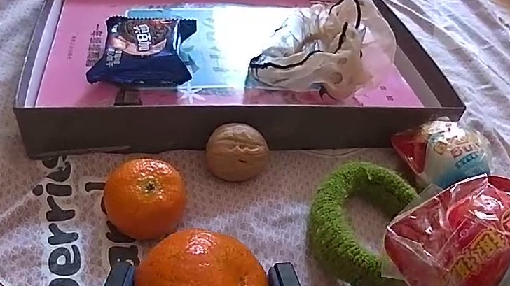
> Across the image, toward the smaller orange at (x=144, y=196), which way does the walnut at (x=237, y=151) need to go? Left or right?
left
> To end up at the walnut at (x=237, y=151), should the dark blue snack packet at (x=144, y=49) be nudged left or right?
right
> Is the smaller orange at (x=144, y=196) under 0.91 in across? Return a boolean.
false
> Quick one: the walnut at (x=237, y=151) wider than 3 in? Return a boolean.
false
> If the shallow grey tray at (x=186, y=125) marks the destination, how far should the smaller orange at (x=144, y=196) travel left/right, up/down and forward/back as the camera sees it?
0.7 in to the right, 1.5 in up, 1.7 in forward
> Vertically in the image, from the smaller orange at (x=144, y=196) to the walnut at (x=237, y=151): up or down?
up
